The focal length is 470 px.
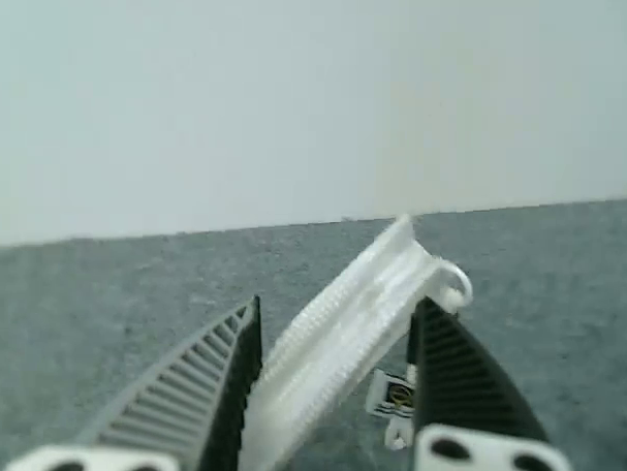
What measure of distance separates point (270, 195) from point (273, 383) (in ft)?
1.345

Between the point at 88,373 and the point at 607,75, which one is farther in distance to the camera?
the point at 607,75

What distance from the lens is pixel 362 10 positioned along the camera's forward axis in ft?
1.408

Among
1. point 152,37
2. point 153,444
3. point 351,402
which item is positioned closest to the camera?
point 153,444

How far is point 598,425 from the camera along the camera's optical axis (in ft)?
0.974

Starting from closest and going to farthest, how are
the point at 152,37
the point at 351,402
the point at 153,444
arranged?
the point at 153,444
the point at 351,402
the point at 152,37

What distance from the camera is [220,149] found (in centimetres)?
48.1

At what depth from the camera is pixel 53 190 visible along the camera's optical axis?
0.473 metres

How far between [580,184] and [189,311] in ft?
1.559

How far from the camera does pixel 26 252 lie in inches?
19.29

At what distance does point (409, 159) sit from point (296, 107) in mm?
141

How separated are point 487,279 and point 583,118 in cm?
24.1

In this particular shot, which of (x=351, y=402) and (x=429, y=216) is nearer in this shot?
(x=351, y=402)

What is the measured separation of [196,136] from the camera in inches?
18.53

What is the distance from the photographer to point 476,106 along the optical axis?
49.6cm

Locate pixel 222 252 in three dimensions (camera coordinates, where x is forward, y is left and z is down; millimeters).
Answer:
(491, 96, 18)

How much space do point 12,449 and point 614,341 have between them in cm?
42.7

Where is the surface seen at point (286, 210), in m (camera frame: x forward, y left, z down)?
(0.533, 0.031, -0.029)

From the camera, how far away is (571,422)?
0.298 m

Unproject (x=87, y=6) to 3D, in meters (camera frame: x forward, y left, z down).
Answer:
(0.394, 0.192, -0.195)

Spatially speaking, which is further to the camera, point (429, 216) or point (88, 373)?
point (429, 216)

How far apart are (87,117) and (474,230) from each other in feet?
1.330

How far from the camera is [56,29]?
15.67 inches
